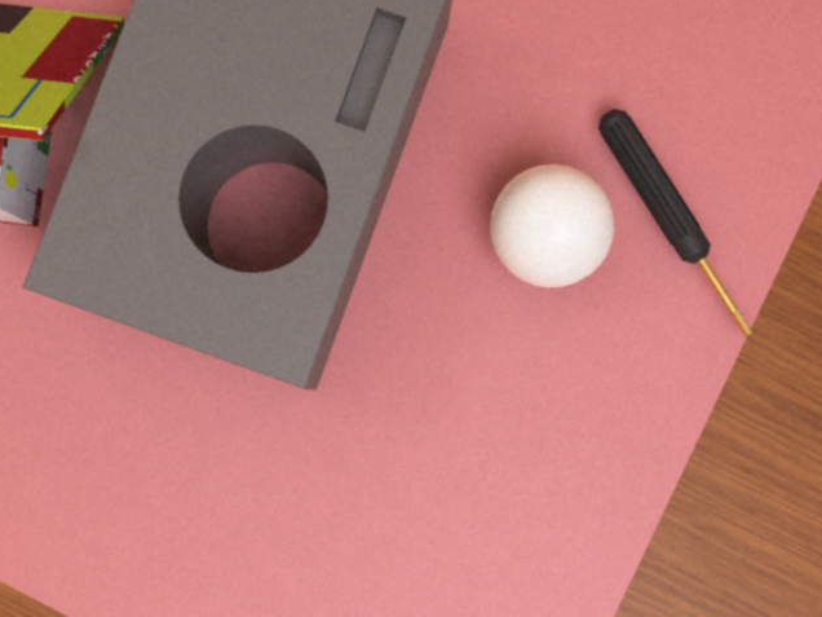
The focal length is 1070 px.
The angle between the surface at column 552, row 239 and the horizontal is 23 deg.
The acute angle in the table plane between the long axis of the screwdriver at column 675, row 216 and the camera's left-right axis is 59 deg.
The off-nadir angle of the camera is 5 deg.
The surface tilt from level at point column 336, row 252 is 0 deg.
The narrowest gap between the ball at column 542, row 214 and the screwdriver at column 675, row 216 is 18mm.
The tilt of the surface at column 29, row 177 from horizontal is 90 deg.
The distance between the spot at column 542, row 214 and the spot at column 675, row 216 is 60mm.
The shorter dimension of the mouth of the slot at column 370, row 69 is 10mm.
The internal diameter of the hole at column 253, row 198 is 48mm.
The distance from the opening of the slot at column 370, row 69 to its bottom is 7mm.
